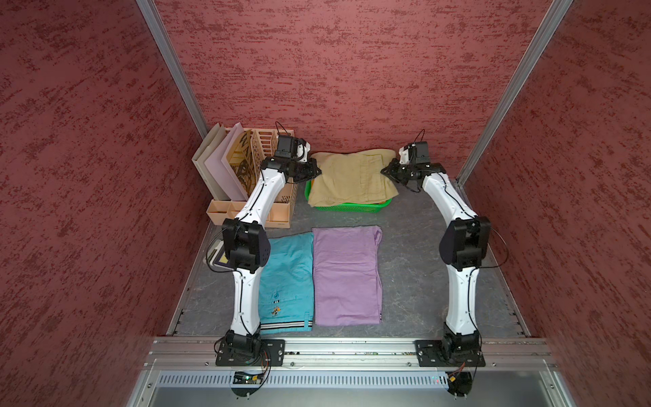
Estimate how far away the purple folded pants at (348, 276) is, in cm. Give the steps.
Edges: (313, 276), (382, 276)
True size ≈ 25.4 cm
Size in the image = 382 - 313 = 69 px
Focal length ≈ 250 px
Depth = focal length · true size / size in the image = 250 · 25.4 / 69 = 92.0 cm
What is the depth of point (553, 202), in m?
0.75
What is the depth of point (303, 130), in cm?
105.0
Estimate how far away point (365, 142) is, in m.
1.09
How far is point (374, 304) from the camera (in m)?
0.83
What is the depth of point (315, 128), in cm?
103.7
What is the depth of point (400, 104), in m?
0.96
